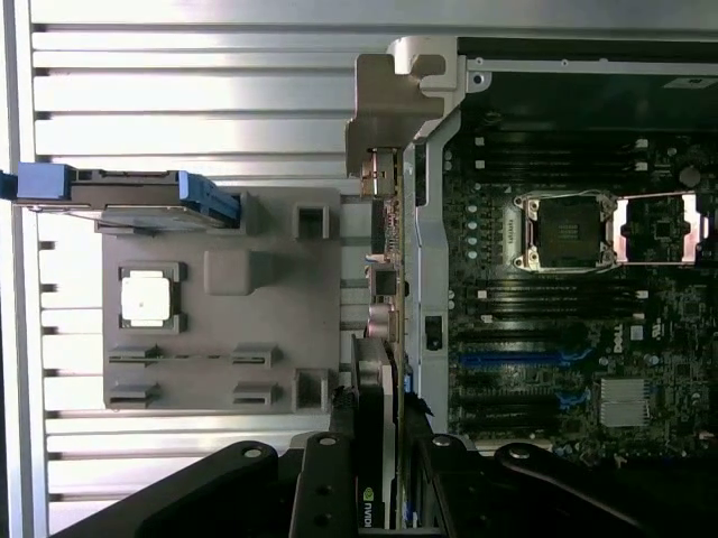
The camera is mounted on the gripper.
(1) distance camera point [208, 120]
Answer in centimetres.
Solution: 41.2 cm
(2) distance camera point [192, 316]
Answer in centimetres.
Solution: 40.9 cm
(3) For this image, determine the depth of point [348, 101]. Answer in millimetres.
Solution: 413 mm
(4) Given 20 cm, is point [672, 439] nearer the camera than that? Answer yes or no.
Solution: No
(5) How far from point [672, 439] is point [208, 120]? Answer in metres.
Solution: 0.534 m
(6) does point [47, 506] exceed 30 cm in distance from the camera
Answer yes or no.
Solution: Yes
